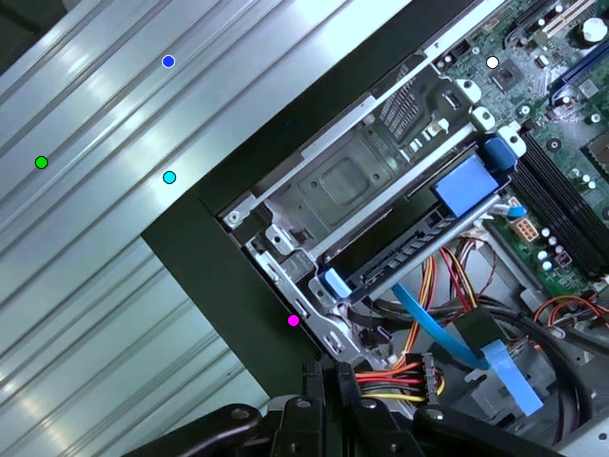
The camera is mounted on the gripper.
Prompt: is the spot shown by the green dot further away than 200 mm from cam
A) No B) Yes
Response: B

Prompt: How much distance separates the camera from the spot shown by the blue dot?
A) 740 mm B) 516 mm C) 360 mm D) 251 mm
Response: C

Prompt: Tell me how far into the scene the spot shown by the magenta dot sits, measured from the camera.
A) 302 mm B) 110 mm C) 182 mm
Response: C

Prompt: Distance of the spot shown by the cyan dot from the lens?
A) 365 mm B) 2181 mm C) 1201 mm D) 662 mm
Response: A

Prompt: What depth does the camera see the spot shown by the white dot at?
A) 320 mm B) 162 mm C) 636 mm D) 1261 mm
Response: A

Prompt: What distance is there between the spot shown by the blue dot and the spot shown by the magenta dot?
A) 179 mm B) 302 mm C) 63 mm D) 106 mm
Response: B

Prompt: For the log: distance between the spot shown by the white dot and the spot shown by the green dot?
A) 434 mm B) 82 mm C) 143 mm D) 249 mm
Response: A

